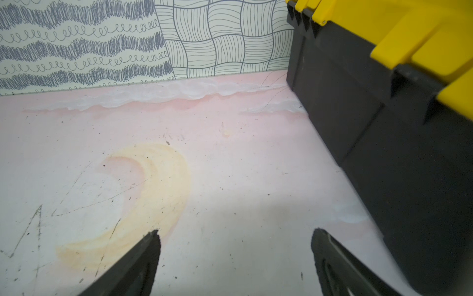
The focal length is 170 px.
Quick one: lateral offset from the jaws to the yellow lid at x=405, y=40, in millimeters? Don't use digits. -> right: one hundred four millimetres
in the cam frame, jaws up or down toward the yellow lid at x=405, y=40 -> up
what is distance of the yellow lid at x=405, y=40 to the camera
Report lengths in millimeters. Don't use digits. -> one hundred one millimetres
